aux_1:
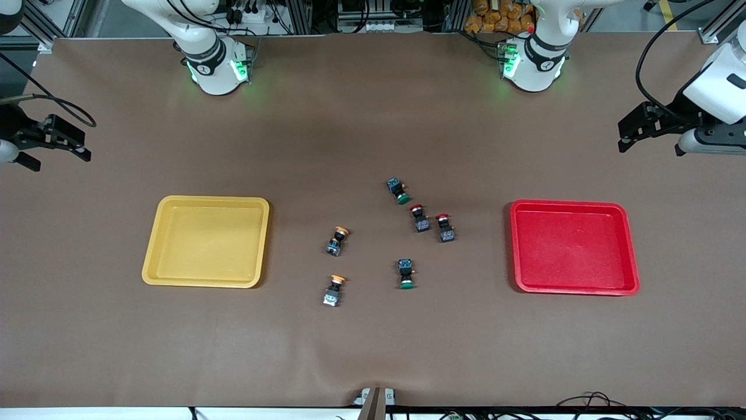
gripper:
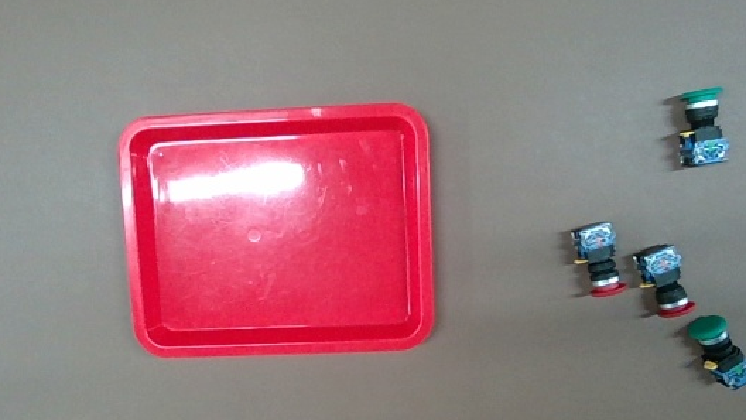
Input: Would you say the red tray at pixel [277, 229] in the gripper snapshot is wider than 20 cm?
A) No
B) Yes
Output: B
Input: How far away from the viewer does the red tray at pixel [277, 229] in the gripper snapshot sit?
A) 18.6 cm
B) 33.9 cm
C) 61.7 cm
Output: C
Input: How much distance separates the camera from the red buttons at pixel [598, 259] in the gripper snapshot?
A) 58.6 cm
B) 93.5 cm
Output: A
